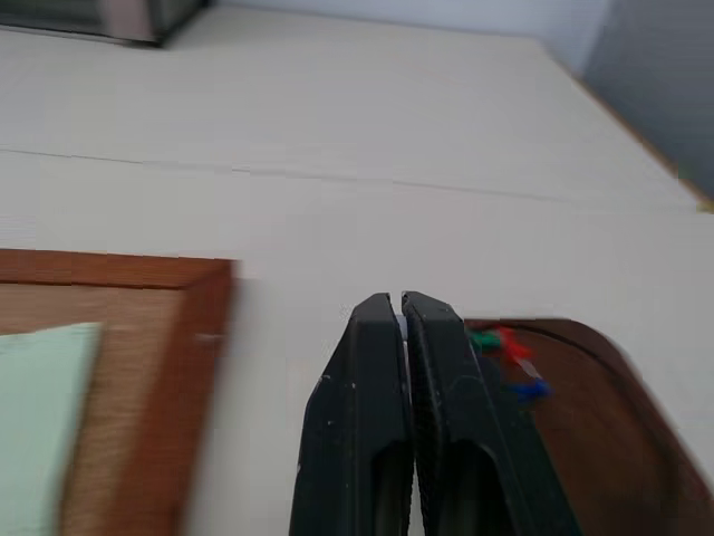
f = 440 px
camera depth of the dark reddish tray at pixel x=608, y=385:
166 mm
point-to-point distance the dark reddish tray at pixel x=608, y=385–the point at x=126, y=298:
189 mm
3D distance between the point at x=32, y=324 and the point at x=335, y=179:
173 mm
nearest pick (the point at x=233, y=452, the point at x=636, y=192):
the point at x=233, y=452
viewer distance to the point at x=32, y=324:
159 mm
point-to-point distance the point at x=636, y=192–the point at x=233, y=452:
308 mm
